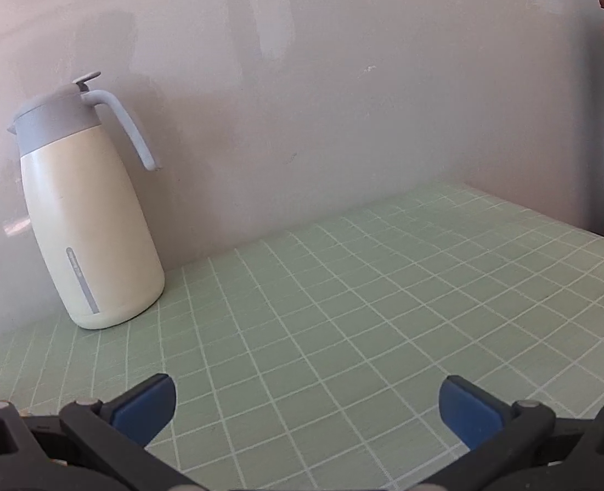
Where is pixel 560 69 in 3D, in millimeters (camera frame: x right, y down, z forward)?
(515, -370, 652)

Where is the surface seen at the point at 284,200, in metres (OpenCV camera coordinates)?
(-0.023, -0.062, 0.555)

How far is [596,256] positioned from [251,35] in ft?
1.548

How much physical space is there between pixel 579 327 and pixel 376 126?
408 mm

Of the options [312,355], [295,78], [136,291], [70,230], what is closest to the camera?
[312,355]

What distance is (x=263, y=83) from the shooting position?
0.502 m

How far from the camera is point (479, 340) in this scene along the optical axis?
261 millimetres

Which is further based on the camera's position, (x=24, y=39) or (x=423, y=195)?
(x=423, y=195)

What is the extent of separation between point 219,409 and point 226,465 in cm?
5.0

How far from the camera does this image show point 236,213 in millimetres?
539

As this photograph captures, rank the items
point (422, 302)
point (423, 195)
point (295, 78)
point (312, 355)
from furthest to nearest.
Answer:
point (423, 195) → point (295, 78) → point (422, 302) → point (312, 355)

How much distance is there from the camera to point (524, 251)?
36.1cm

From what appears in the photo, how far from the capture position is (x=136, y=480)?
0.055 meters

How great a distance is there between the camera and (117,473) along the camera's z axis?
5.7 centimetres

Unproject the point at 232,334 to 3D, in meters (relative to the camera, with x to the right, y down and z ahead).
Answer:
(-0.060, 0.076, 0.343)

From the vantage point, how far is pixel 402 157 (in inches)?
23.35

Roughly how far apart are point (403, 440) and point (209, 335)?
203 mm

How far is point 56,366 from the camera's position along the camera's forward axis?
1.142ft

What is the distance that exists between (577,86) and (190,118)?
0.771 metres

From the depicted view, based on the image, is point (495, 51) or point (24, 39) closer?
point (24, 39)

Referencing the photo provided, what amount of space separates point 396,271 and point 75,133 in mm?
344

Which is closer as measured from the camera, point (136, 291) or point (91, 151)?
point (91, 151)

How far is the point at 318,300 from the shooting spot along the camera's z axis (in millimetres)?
366
